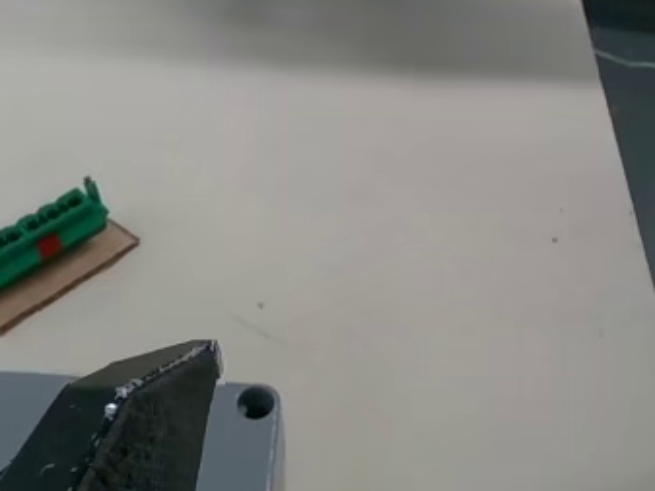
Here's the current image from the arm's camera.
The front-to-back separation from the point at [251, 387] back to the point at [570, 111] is 15.7cm.
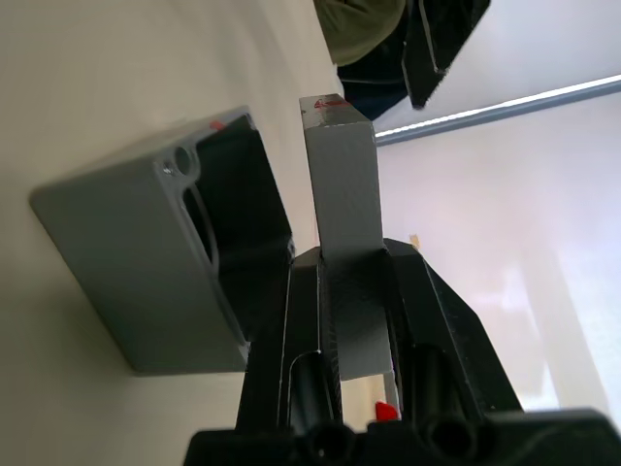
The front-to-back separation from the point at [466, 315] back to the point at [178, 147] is 3.2cm.
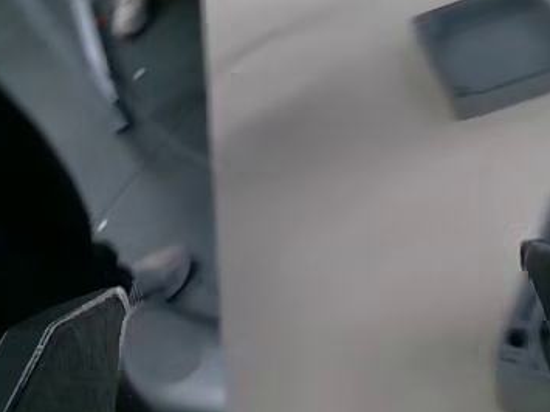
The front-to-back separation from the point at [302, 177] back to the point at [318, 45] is 6.2cm.
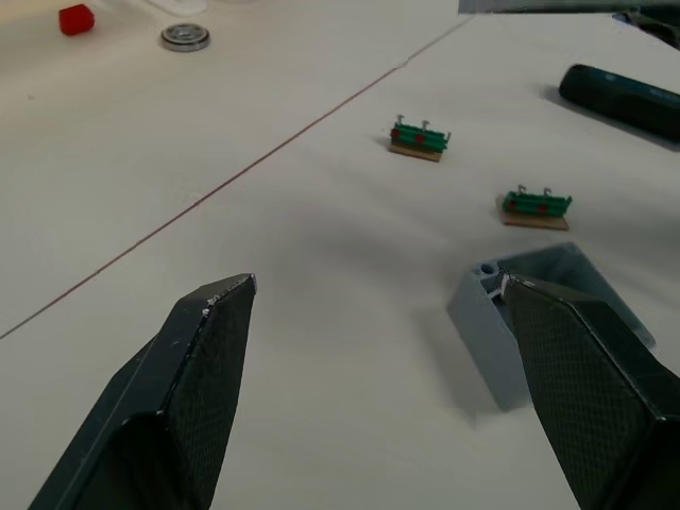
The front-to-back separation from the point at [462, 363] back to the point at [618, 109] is 17.3cm.
